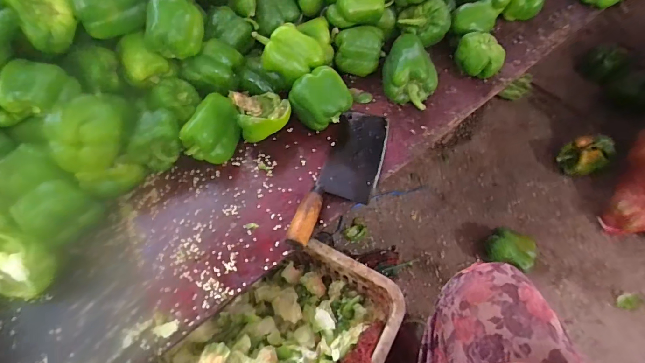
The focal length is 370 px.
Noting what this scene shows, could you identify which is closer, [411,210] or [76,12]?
[76,12]

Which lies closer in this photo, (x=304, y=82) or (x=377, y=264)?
(x=304, y=82)

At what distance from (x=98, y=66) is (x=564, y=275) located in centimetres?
99.8

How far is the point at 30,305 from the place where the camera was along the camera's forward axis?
52.0 cm

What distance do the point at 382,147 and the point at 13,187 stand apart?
1.812ft

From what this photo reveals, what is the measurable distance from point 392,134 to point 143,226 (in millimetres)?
429

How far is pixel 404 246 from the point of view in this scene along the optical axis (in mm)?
862

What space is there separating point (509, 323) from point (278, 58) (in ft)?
1.614

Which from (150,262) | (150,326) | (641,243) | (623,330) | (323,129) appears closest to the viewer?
(150,326)

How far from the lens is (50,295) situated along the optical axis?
523 mm

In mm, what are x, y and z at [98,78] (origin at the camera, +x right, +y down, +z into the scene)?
(-355, -163, 590)

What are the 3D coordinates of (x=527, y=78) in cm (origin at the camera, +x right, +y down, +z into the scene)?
(61.6, -31.1, 111.8)

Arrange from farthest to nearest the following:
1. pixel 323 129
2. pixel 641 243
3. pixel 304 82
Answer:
pixel 641 243 → pixel 323 129 → pixel 304 82

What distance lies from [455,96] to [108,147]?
0.583 metres

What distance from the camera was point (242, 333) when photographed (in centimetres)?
55.6

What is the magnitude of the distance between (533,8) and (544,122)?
0.374 m

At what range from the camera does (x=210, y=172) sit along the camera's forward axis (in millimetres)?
624

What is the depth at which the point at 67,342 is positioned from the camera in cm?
48.6

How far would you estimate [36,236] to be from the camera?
0.516 m

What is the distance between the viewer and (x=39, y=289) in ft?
1.694

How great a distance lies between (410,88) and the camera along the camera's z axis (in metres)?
0.627

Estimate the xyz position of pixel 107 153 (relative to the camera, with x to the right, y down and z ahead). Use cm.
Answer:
(-31.4, -4.0, 54.2)

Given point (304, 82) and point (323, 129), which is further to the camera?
point (323, 129)
